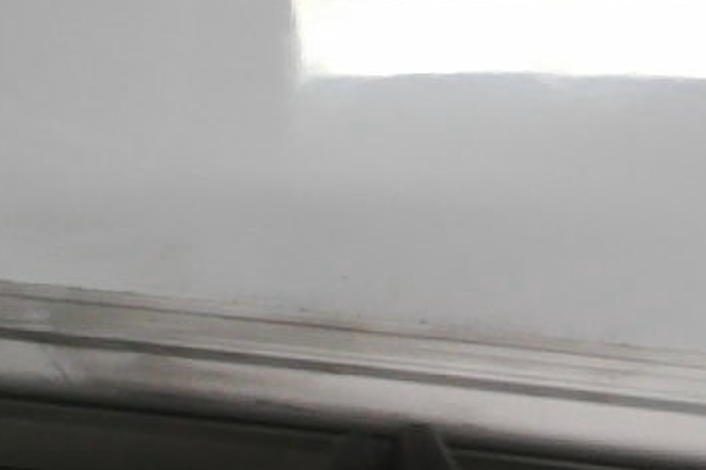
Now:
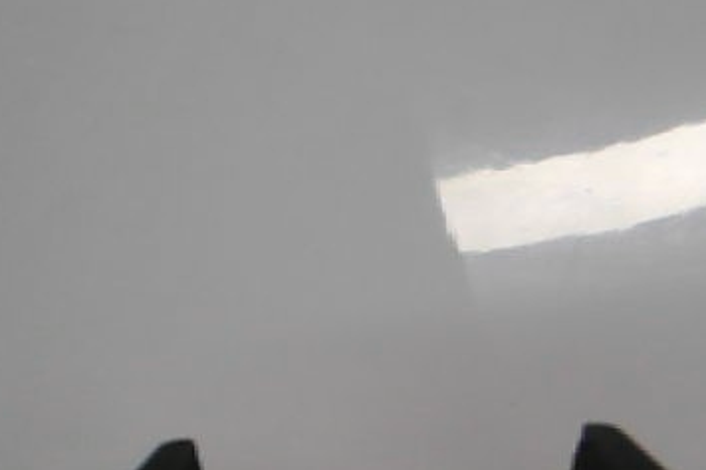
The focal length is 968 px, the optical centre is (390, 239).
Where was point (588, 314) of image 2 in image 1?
out of view
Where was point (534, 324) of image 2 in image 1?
out of view
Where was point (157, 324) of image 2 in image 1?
out of view
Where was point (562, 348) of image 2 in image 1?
out of view
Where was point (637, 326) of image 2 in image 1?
out of view
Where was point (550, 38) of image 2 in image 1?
out of view
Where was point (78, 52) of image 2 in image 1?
out of view
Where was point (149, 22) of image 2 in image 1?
out of view
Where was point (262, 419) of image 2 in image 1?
out of view
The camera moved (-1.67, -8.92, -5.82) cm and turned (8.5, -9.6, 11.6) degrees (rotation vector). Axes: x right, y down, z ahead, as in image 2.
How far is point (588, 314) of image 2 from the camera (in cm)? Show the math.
In image 1: out of view, so can't triangulate
Estimated depth ≈ 28.3 cm
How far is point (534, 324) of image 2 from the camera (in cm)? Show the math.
In image 1: out of view, so can't triangulate
Estimated depth ≈ 28.6 cm
